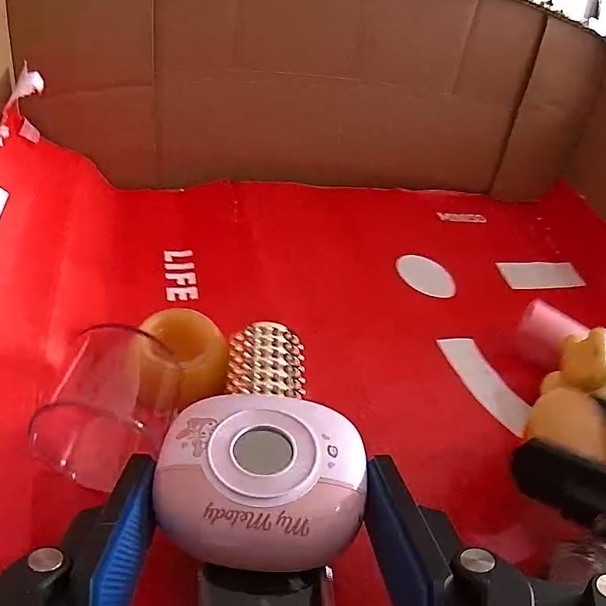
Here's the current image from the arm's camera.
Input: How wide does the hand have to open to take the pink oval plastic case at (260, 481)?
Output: roughly 1.9 in
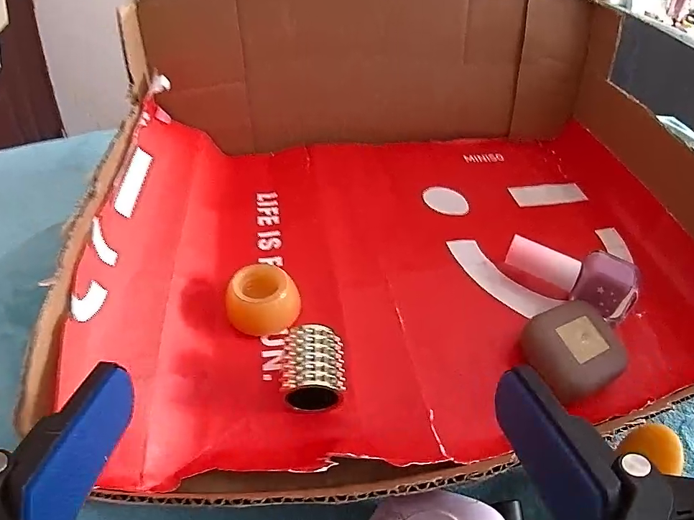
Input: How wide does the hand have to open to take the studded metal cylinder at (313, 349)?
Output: roughly 1.0 in
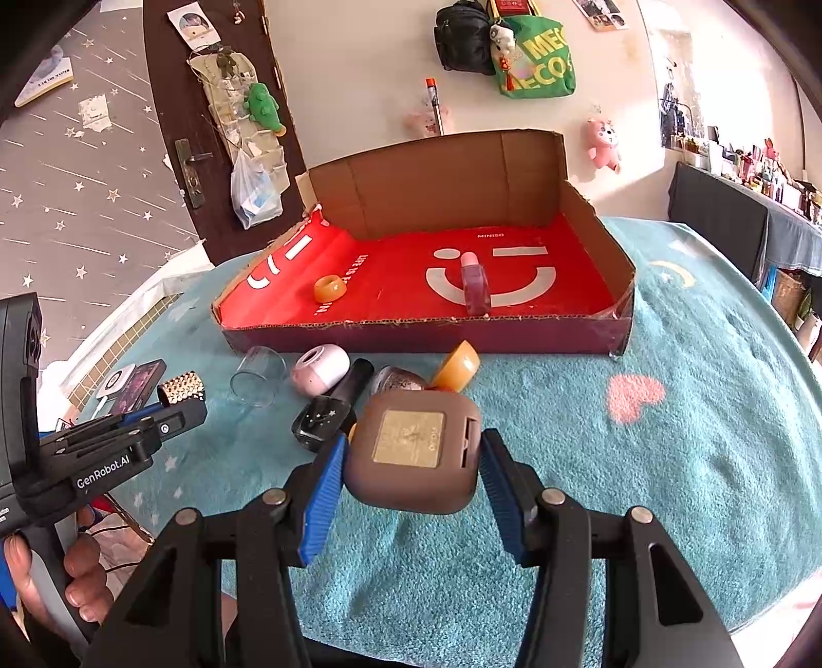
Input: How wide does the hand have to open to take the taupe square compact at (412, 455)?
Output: roughly 1.8 in
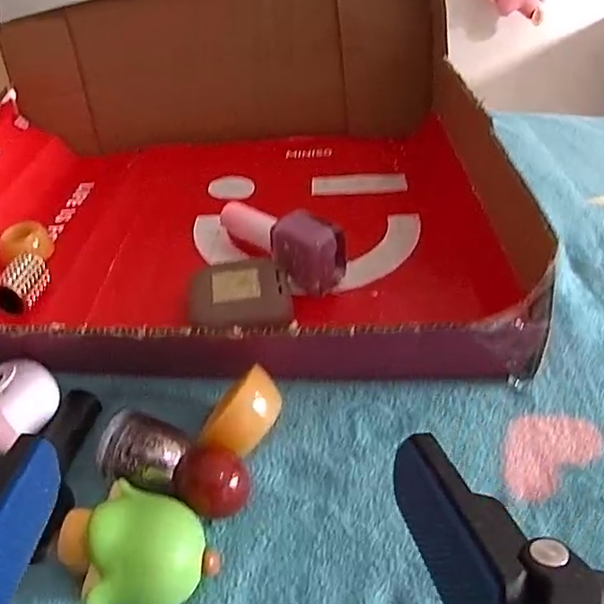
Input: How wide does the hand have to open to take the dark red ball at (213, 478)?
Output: roughly 1.1 in
